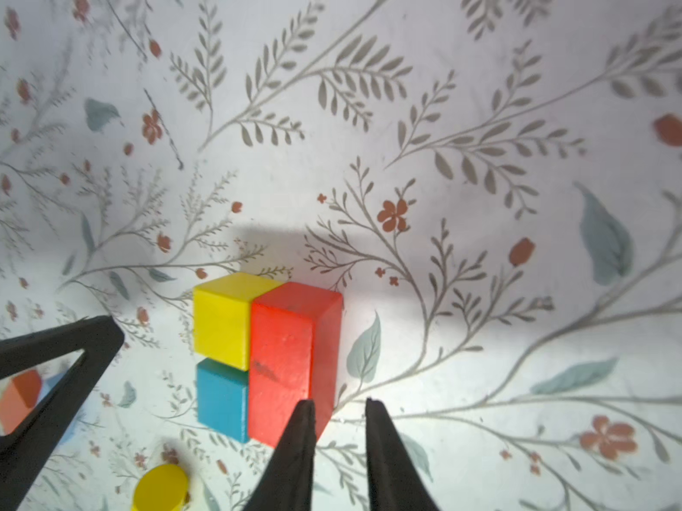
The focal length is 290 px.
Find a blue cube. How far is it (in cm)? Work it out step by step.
Position in the image: (220, 380)
Opposite edges: (222, 363), (222, 433)
Size in pixels = 433 - 363 = 70 px
Physical size ~ 3.0 cm
Depth = focal length * physical size / size in pixels = 290 * 3.0 / 70 = 12.4 cm
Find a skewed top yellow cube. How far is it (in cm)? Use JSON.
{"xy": [223, 297], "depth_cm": 12.0}
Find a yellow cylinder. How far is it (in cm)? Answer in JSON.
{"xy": [160, 493], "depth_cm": 18.0}
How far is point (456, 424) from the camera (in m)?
0.122
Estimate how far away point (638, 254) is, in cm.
9.2
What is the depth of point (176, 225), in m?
0.165
